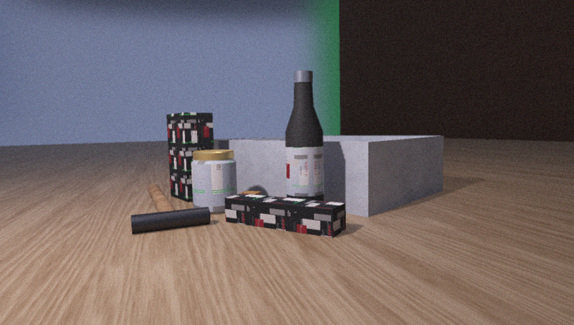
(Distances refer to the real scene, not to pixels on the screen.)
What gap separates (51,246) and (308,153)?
1.203ft

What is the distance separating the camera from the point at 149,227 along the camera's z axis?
0.523 metres

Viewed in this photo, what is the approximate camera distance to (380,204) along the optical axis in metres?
0.613

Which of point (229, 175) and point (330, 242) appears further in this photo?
point (229, 175)

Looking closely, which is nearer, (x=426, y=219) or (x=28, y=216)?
(x=426, y=219)

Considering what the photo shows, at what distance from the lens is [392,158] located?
63.4 cm

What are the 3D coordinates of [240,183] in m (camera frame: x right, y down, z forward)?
(-0.102, 0.045, 0.810)

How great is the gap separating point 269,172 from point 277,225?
22.8 cm

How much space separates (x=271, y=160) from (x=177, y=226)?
252 millimetres

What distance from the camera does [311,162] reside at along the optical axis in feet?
1.834

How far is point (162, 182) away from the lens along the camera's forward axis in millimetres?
1032

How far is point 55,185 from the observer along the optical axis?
3.329ft

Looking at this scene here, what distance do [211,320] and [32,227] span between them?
0.449 metres

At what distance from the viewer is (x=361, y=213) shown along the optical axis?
1.956 ft

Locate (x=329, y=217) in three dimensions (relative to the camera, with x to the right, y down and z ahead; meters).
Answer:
(0.056, 0.072, 0.482)

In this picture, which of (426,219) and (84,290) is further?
(426,219)

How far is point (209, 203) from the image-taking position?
0.624 m
